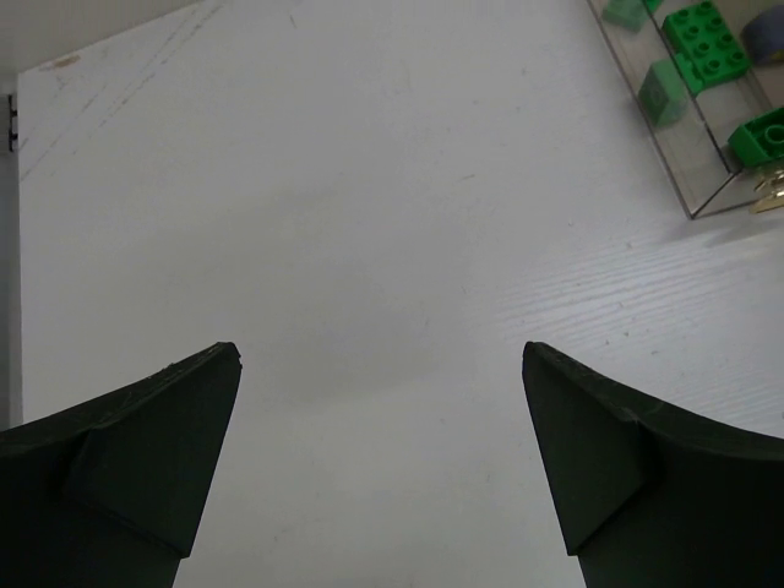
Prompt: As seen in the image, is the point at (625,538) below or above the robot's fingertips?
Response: Below.

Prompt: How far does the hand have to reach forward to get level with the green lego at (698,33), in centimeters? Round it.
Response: 28 cm.

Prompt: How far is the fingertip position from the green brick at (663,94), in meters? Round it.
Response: 0.29 m.

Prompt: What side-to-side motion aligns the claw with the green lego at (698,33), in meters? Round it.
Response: 0.22 m to the right.

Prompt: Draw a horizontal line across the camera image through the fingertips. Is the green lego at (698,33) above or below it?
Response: Above.

